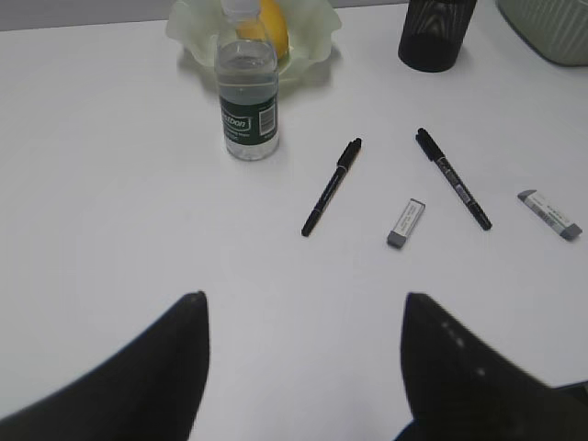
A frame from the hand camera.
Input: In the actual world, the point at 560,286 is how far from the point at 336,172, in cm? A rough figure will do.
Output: approx 23 cm
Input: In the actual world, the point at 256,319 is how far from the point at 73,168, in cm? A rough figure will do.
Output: approx 25 cm
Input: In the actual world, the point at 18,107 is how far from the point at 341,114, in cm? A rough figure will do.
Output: approx 37 cm
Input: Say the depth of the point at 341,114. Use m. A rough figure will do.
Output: About 0.53 m from the camera.
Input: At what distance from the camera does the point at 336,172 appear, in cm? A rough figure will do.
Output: About 47 cm from the camera.
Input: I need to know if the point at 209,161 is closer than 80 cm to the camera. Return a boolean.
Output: True
